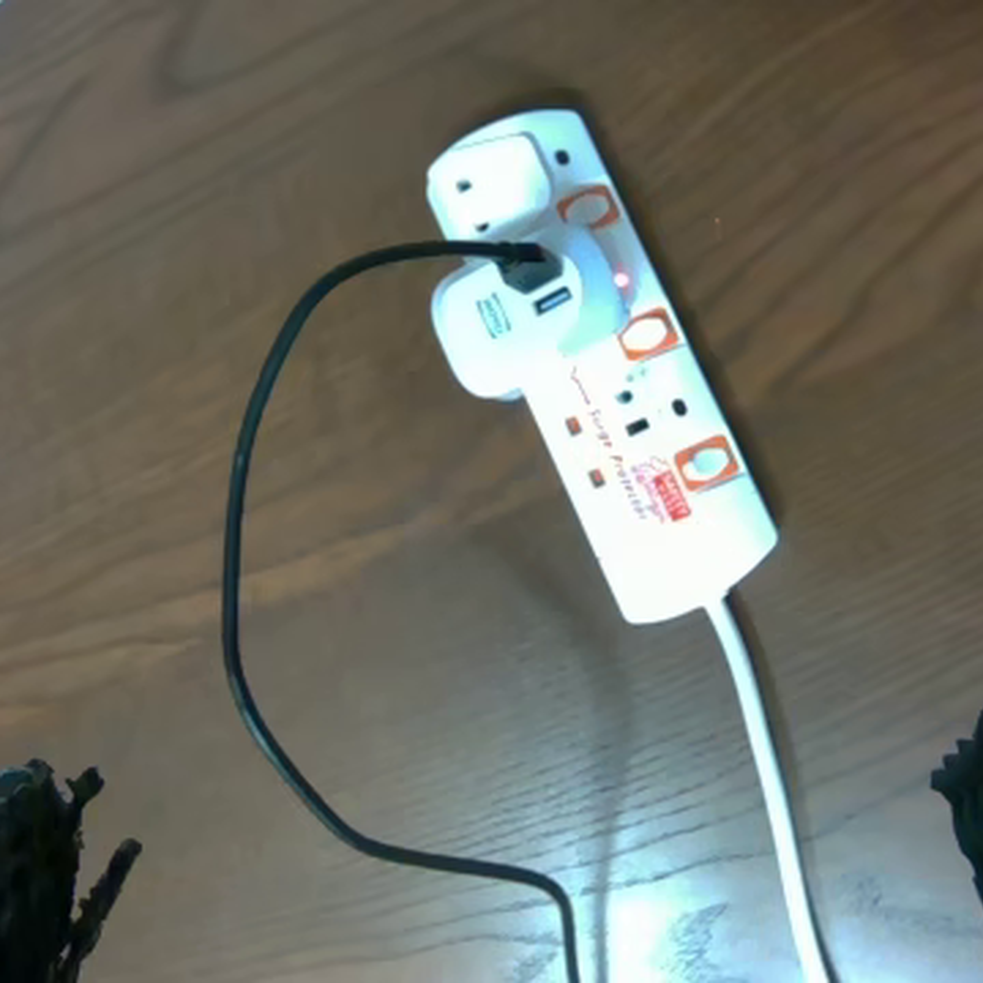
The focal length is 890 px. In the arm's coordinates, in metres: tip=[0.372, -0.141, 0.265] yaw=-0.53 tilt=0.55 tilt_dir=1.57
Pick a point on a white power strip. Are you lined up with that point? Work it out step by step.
White power strip: at (561, 337)
Spot straight below the gripper: (682, 604)
Error right in the image ~ -0.039 m
Error up in the image ~ 0.096 m
Image right, in the arm's axes = (cos(yaw), sin(yaw)) = (cos(-0.53), sin(-0.53)) = (0.863, -0.506)
Image up, in the arm's axes = (-sin(yaw), cos(yaw)) = (0.506, 0.863)
Move = error right * image right + error up * image up = -0.039 * (0.863, -0.506) + 0.096 * (0.506, 0.863) = (0.015, 0.103) m
Goal = tip + move = (0.372, -0.141) + (0.015, 0.103) = (0.387, -0.038) m
Distance to move = sqrt(0.015**2 + 0.103**2) = 0.104 m
Lined up (within 0.02 m)? 0.104 >= 0.02, so no
